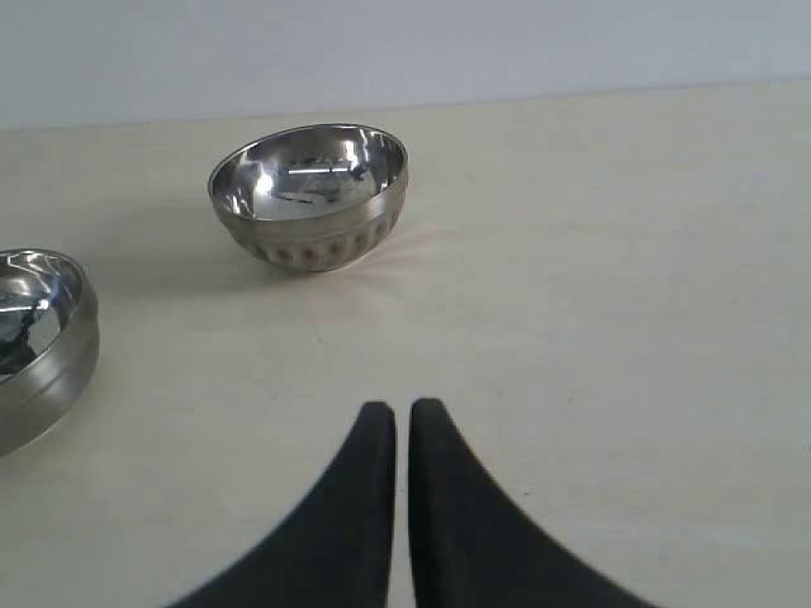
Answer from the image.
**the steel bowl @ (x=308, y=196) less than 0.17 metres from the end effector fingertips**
no

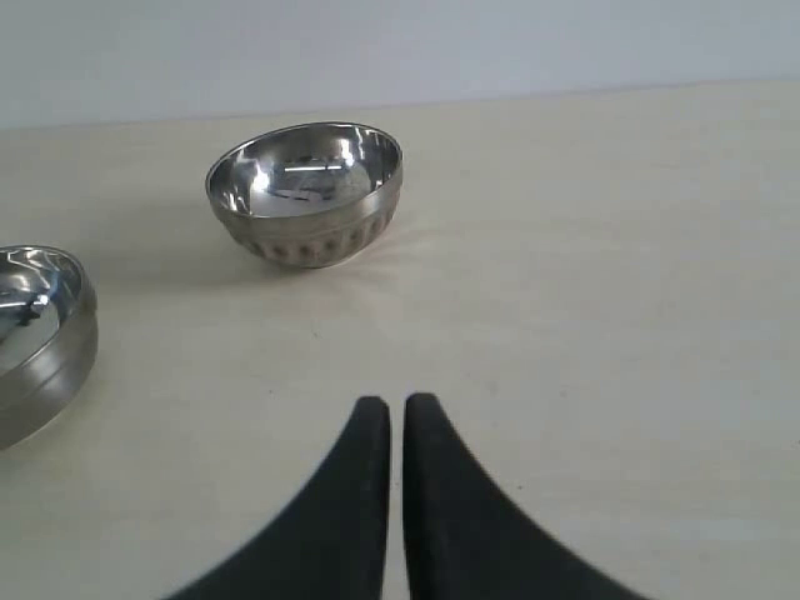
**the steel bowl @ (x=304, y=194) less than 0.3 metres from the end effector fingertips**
no

